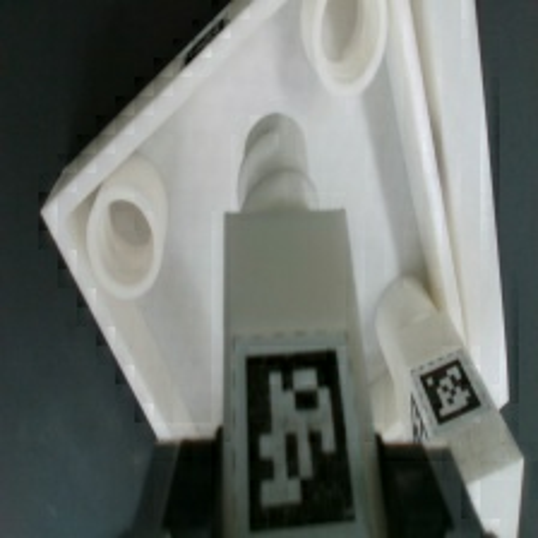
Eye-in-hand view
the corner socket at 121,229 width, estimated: 3.4 centimetres
